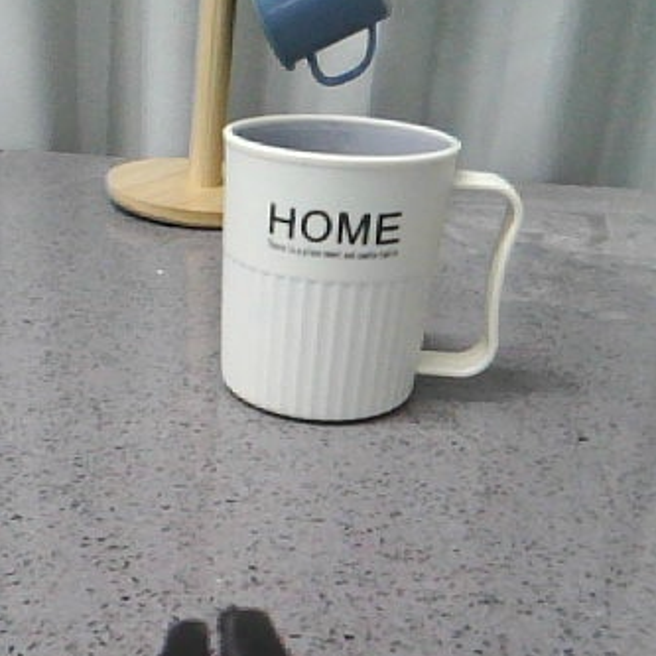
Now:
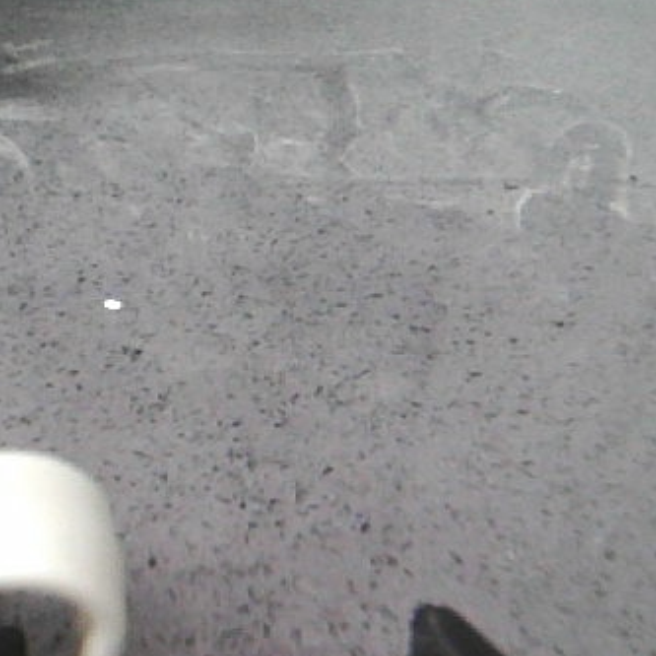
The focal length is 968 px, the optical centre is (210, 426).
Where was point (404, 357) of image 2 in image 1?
[628, 308]
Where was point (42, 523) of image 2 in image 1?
[505, 183]
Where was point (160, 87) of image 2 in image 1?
[485, 213]
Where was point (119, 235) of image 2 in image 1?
[464, 257]
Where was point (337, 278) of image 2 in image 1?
[591, 283]
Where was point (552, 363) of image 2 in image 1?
out of view
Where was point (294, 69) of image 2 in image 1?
[570, 213]
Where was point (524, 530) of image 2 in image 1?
out of view
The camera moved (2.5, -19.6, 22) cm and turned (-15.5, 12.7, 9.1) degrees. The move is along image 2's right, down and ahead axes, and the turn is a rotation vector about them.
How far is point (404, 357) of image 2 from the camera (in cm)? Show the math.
Match in image 1: (628, 308)
Lens distortion: small
Without the rotation = (628, 308) rotated by (15.5, -12.7, -9.1) degrees = (370, -7)
Parallax in y = -7 - 357 = -364 px
Pixels from centre = -7 - 426 = -433 px
Depth = (focal length · move down - pixels from centre · move ahead) / parallax = (968 · (-19.6) - (-433) · 22) / (-364) = (-18972.8 - (-9526)) / (-364) = -9446.8 / (-364) = 26.0 cm
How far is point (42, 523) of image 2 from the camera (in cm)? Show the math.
Match in image 1: (505, 183)
Lens distortion: small
Without the rotation = (505, 183) rotated by (15.5, -12.7, -9.1) degrees = (236, -139)
Parallax in y = -139 - 523 = -662 px
Pixels from centre = -139 - 426 = -565 px
Depth = (focal length · move down - pixels from centre · move ahead) / parallax = (968 · (-19.6) - (-565) · 22) / (-662) = (-18972.8 - (-12430)) / (-662) = -6542.8 / (-662) = 9.9 cm
